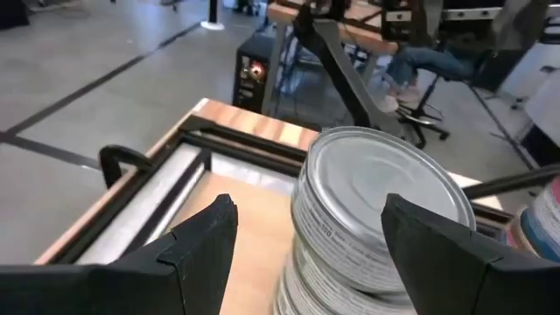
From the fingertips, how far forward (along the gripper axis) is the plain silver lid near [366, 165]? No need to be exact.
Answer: 5 centimeters.
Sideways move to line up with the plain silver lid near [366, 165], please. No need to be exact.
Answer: Right: 4 centimeters.
